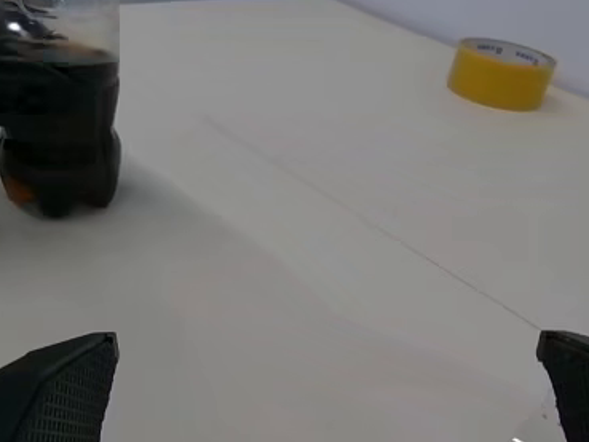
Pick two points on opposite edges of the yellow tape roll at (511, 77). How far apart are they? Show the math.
Real size ≈ 8.2 cm
Edge pixels: (454, 60), (546, 87)
Apparent size = √((546 − 454)² + (87 − 60)²) = 96 px
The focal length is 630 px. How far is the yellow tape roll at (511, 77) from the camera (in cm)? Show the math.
Depth = focal length × real size / apparent size = 630 × 8.2 / 96 = 53.8 cm
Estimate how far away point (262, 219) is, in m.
0.34
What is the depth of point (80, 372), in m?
0.09
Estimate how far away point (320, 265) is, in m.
0.31
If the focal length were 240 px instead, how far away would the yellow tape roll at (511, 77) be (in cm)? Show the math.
Depth = focal length × real size / apparent size = 240 × 8.2 / 96 = 20.5 cm
